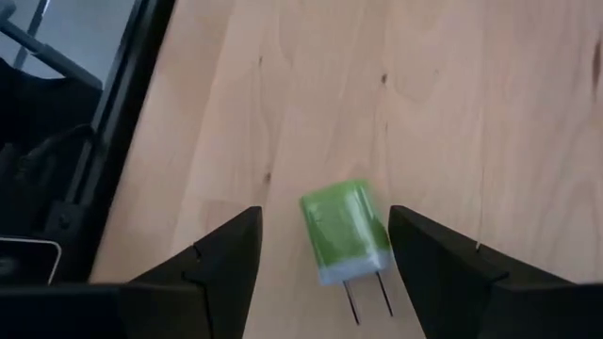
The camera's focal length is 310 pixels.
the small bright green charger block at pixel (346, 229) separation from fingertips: 0.7 cm
